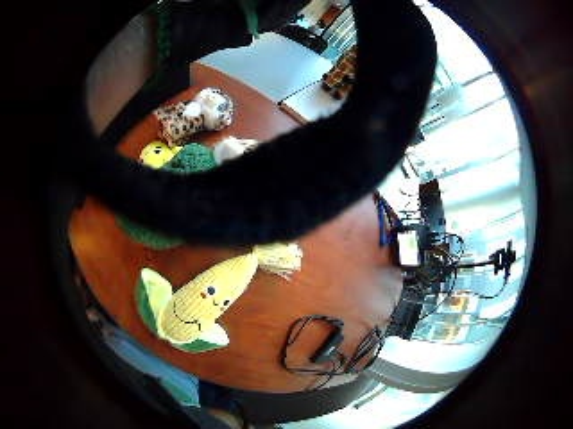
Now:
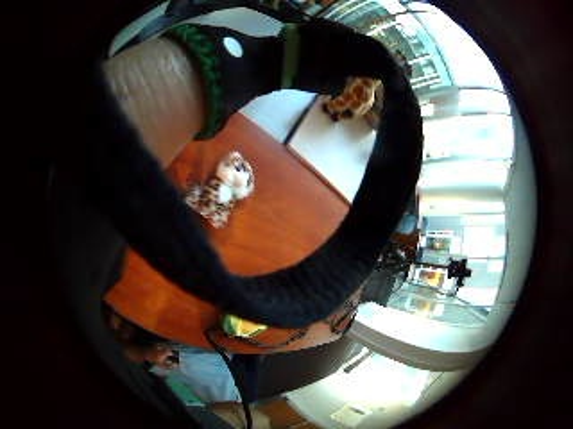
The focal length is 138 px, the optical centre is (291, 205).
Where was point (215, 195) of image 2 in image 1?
[181, 107]
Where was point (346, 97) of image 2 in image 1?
[342, 69]
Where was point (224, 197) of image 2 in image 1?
[191, 112]
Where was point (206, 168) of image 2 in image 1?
hidden
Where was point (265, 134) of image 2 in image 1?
[258, 94]
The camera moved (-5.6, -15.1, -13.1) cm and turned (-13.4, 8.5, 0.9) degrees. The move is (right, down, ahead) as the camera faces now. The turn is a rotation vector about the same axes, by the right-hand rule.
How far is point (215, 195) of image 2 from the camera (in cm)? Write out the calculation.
Match in image 1: (181, 107)
Lens distortion: too large to triangulate
Depth by eye ≈ 20.7 cm
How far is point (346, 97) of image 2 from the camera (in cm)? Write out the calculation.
Match in image 1: (342, 69)
Lens distortion: too large to triangulate
Depth by eye ≈ 33.8 cm
